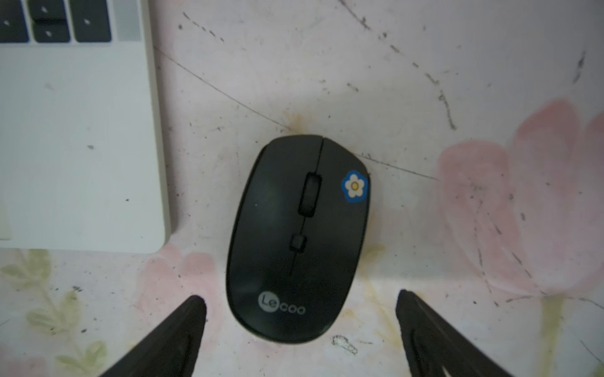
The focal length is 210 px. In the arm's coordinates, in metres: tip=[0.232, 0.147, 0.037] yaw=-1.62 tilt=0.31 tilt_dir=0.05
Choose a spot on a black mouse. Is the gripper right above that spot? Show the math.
Black mouse: pixel (300, 221)
Spot straight below the gripper: (300, 304)
Error right in the picture ~ -0.001 m
Error up in the picture ~ 0.036 m
Picture right, in the arm's axes = (cos(yaw), sin(yaw)) = (cos(-1.62), sin(-1.62)) = (-0.049, -0.999)
Picture up, in the arm's axes = (-sin(yaw), cos(yaw)) = (0.999, -0.049)
Move = error right * picture right + error up * picture up = -0.001 * (-0.049, -0.999) + 0.036 * (0.999, -0.049) = (0.036, -0.001) m
Goal = tip + move = (0.232, 0.147) + (0.036, -0.001) = (0.268, 0.146) m
Distance to move = sqrt(0.036**2 + (-0.001)**2) = 0.036 m
Lined up (within 0.02 m)? 0.036 >= 0.02, so no
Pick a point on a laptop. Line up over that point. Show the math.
Laptop: pixel (85, 197)
Spot straight below the gripper: (300, 304)
Error right in the picture ~ -0.110 m
Error up in the picture ~ 0.042 m
Picture right, in the arm's axes = (cos(yaw), sin(yaw)) = (cos(-1.62), sin(-1.62)) = (-0.049, -0.999)
Picture up, in the arm's axes = (-sin(yaw), cos(yaw)) = (0.999, -0.049)
Move = error right * picture right + error up * picture up = -0.110 * (-0.049, -0.999) + 0.042 * (0.999, -0.049) = (0.047, 0.108) m
Goal = tip + move = (0.232, 0.147) + (0.047, 0.108) = (0.279, 0.255) m
Distance to move = sqrt(0.047**2 + 0.108**2) = 0.118 m
Lined up before the move (within 0.02 m)? 0.118 >= 0.02, so no
